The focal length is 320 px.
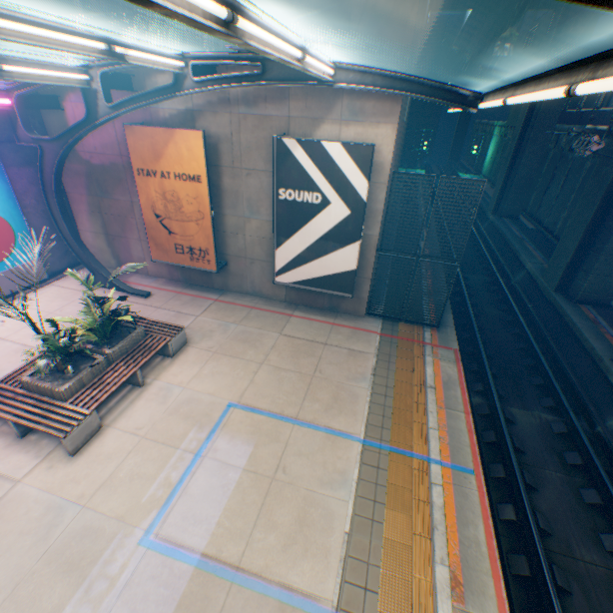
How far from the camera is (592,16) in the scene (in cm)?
1824

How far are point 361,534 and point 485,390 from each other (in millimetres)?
6809

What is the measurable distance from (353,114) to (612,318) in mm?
12497

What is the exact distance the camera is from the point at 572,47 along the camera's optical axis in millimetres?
19144

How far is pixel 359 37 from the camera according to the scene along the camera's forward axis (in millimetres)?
7660

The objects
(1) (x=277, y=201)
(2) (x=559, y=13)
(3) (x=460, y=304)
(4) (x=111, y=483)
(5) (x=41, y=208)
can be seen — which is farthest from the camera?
(2) (x=559, y=13)

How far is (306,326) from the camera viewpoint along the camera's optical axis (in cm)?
1072

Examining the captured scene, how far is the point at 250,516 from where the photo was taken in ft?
18.6

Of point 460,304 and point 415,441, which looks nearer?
point 415,441

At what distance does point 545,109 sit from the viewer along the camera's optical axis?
20832mm

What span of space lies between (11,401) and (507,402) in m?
13.0

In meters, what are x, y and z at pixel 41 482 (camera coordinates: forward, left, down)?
(5.98, 4.95, 3.29)

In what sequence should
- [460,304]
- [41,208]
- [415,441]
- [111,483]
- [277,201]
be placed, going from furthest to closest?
[460,304], [41,208], [277,201], [415,441], [111,483]

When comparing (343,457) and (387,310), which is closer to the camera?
(343,457)

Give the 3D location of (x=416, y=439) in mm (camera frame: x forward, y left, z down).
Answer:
(7204, -2487, 3008)

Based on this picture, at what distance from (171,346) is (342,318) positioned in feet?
18.4

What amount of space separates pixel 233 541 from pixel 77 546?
248 centimetres

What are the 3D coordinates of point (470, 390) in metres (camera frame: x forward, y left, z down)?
(10.33, -5.31, 2.73)

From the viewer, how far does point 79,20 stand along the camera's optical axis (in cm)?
923

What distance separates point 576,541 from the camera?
6723 mm

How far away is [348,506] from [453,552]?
6.02ft

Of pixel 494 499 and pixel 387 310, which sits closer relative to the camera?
pixel 494 499

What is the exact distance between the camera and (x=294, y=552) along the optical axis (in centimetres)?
523
